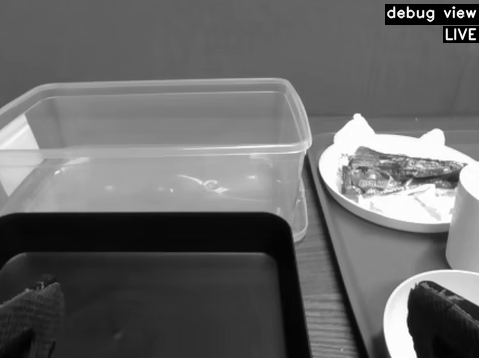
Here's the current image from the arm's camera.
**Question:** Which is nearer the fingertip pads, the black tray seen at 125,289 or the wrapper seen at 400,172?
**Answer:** the black tray

